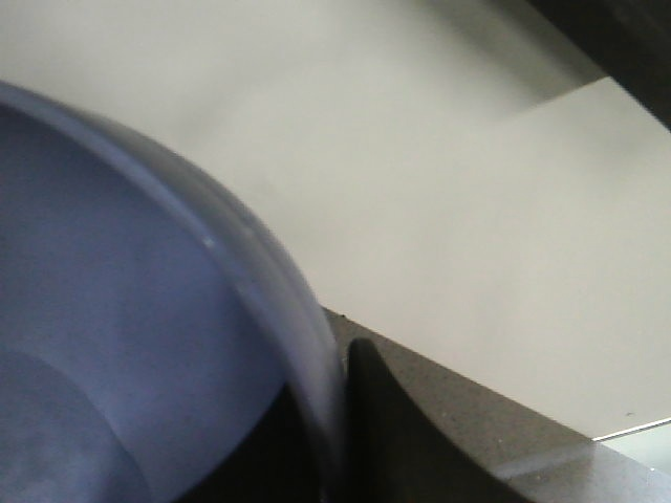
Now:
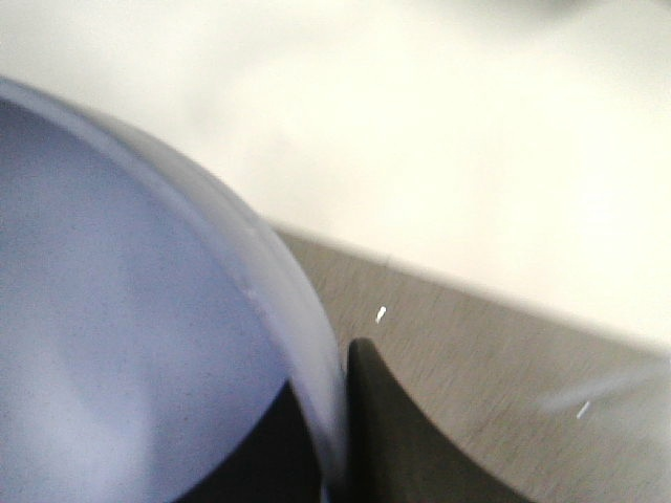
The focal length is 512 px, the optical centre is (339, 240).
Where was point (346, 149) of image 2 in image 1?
[320, 199]
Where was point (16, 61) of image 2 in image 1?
[0, 75]
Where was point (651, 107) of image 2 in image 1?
[603, 196]
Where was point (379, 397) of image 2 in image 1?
on the gripper
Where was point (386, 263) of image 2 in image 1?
[344, 312]
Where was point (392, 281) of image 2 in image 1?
[348, 330]
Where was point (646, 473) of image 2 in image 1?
out of view
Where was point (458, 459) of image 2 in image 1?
on the gripper
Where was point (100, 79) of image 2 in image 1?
[84, 104]
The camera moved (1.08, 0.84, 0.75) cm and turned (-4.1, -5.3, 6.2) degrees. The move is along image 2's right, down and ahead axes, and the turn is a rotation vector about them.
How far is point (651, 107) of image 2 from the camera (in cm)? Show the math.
In image 1: (603, 196)
Lens distortion: small
With the camera's turn undone = (603, 196) rotated by (4.1, 5.3, -6.2) degrees = (661, 122)
Disparity in y = 122 - 107 = 15 px
Pixels from centre = 122 - 240 = -118 px
Depth = (focal length × move down - pixels from centre × move ahead) / disparity = (512 × 0.84 - (-118) × 0.75) / 15 = (430.08 - (-88.5)) / 15 = 518.58 / 15 = 34.6 cm
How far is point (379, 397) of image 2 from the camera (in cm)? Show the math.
In image 1: it moves with the camera, so can't triangulate
Depth ≈ 8.8 cm
